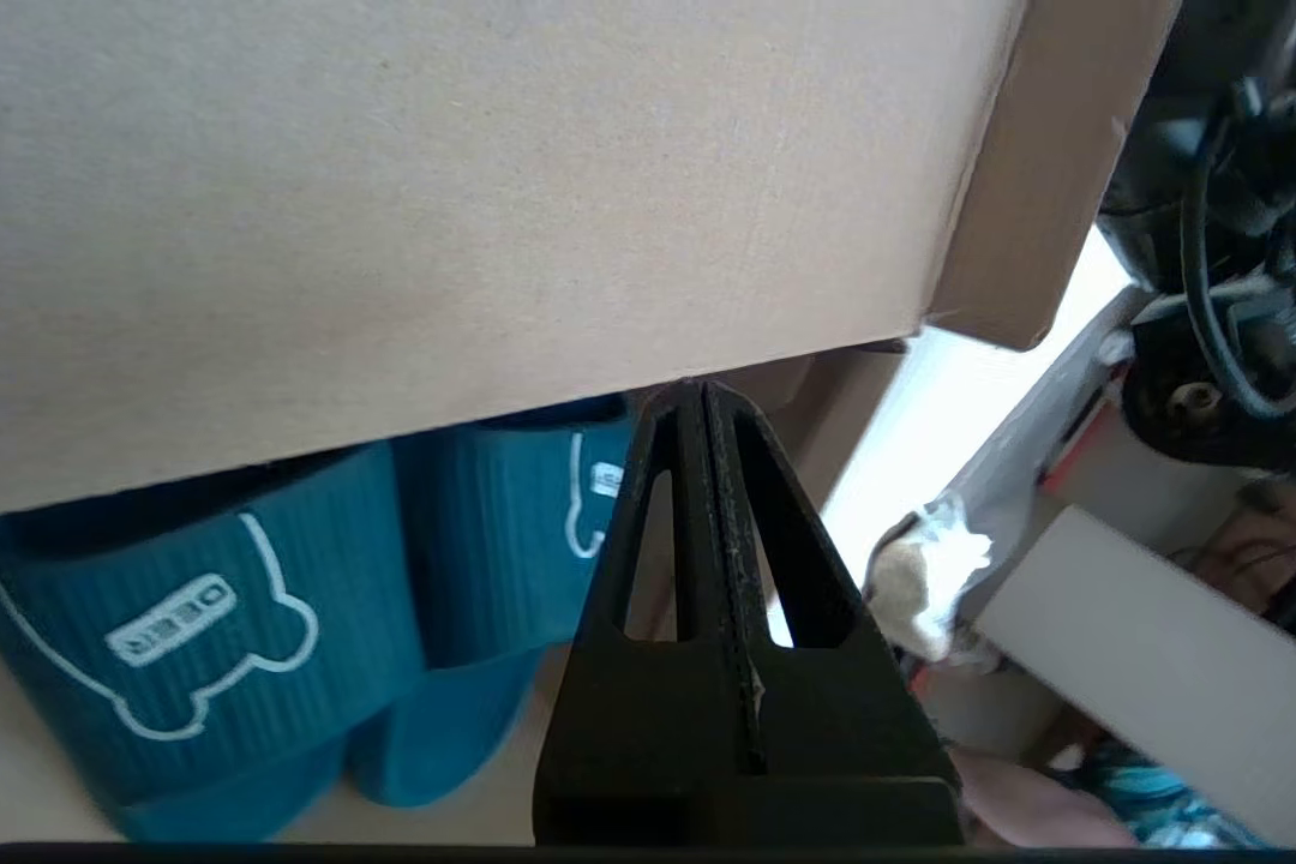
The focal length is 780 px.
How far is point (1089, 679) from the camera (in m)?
1.154
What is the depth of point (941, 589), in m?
0.921
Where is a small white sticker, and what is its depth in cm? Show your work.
Position in the image: (202, 601)
Edges: (118, 656), (229, 585)
Apparent size = sqrt((229 - 118)**2 + (656 - 585)**2) = 132 px
Physical size ~ 2.8 cm
Distance from the camera = focal length * physical size / apparent size = 780 * 2.8 / 132 = 16.5 cm
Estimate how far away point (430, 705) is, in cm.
30.3
